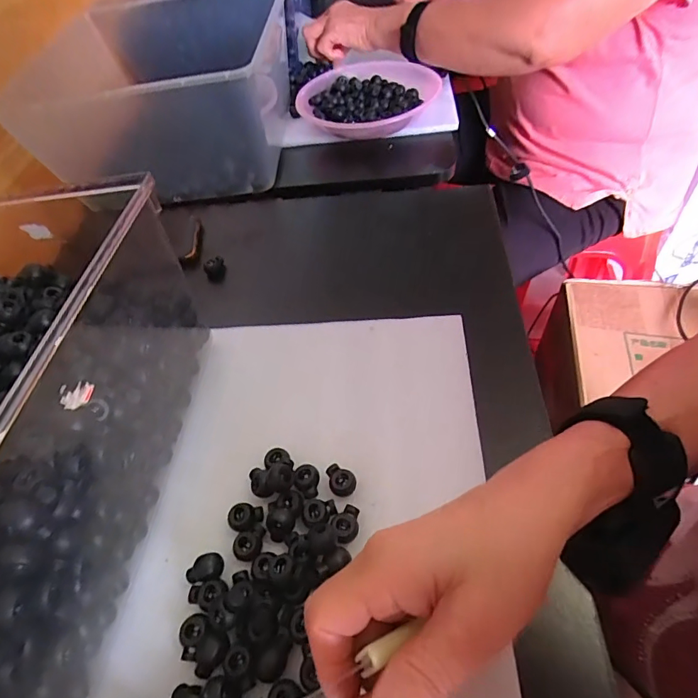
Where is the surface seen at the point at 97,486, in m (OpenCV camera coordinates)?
(-0.152, 0.083, 0.264)

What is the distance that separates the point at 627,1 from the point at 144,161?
826 millimetres

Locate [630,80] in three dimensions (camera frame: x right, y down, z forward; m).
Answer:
(0.560, -0.535, 0.868)

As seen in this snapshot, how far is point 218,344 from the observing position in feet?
1.406

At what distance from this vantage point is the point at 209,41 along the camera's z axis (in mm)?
853

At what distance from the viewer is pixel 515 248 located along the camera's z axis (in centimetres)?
101.8

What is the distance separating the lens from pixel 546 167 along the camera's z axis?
3.299ft

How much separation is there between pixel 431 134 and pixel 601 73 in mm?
453

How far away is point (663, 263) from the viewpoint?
1798mm

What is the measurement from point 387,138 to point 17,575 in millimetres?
722

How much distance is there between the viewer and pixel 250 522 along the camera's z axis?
0.993ft

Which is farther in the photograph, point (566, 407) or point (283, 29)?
point (566, 407)

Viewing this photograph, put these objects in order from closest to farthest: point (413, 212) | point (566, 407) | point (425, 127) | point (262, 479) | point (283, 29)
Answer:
point (262, 479), point (413, 212), point (425, 127), point (283, 29), point (566, 407)

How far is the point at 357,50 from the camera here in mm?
913

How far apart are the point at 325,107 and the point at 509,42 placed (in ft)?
1.111

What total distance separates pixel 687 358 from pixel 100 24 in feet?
3.435

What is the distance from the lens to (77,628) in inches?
9.65

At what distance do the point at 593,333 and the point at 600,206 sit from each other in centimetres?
33.4

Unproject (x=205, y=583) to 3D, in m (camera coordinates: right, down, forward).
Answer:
(-0.092, 0.151, 0.280)

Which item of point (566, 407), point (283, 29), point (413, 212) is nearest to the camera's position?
point (413, 212)

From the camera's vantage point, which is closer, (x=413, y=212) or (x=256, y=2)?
(x=413, y=212)

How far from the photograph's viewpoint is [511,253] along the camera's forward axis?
1.026 m
